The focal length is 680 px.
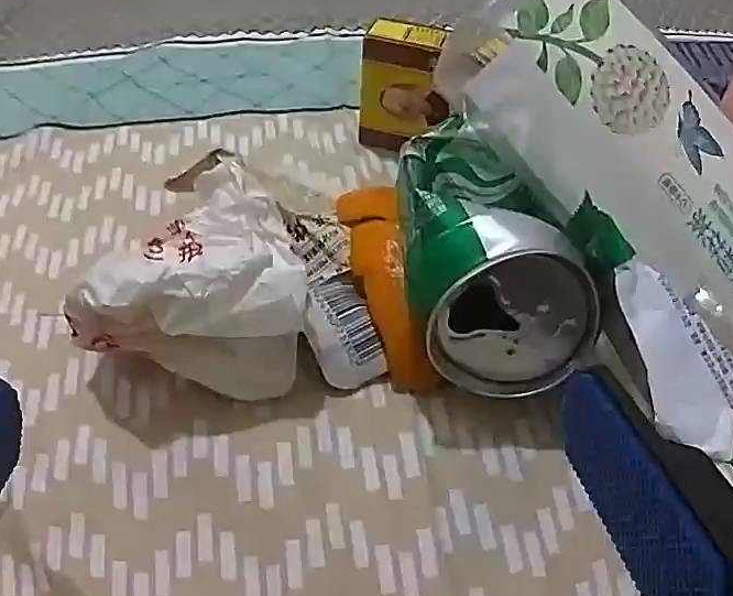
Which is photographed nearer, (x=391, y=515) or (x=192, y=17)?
(x=391, y=515)

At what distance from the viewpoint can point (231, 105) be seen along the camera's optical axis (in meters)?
0.349

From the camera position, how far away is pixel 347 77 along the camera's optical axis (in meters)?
0.373

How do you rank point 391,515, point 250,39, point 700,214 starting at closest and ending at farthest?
point 700,214 → point 391,515 → point 250,39

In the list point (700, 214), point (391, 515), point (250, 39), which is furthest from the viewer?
point (250, 39)

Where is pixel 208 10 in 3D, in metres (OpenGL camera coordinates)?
(-0.109, 0.198, -0.430)

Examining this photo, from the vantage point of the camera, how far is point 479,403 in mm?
239

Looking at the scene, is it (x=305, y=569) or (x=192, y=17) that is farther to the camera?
(x=192, y=17)

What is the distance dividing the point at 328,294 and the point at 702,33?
1.298ft

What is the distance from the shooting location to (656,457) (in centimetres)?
8.7

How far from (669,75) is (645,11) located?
34.2cm

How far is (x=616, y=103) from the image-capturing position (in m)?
0.189

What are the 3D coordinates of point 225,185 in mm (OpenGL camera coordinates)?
(-50, 39, -234)

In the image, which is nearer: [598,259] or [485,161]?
[598,259]

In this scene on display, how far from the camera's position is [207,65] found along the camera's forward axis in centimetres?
37.5

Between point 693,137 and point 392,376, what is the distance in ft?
0.429

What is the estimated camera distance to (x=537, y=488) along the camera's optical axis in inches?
8.61

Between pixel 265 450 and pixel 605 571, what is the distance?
0.121 m

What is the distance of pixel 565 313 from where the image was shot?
20.4 cm

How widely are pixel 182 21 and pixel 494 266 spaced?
0.325m

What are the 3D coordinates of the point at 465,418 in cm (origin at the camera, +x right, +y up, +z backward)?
(3.5, -4.3, -23.5)

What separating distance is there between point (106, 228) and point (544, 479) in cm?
20.8

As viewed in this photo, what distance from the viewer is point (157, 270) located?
20.6 centimetres
